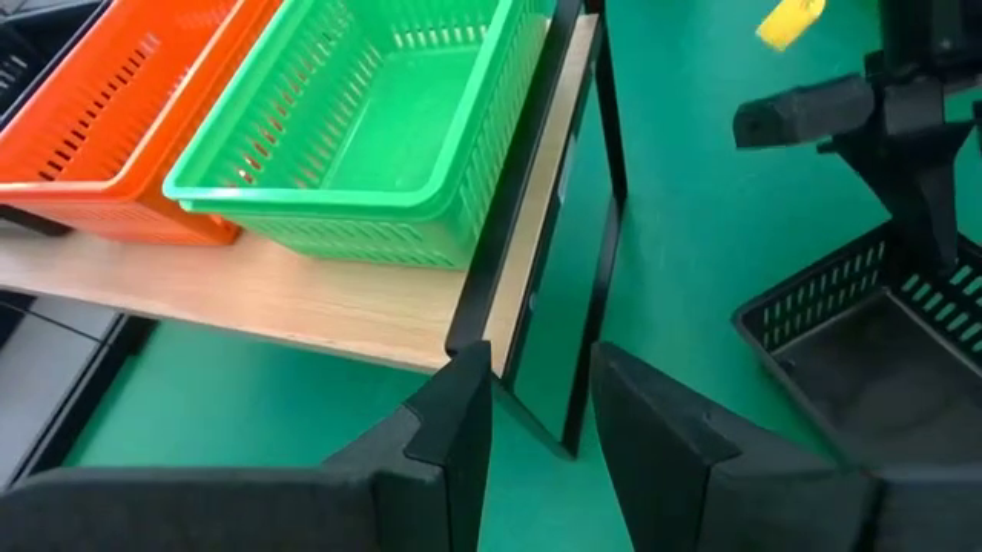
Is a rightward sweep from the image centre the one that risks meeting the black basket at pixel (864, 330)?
yes
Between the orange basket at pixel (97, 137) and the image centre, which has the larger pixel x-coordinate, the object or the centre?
the centre
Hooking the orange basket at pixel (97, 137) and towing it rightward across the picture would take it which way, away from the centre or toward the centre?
toward the centre
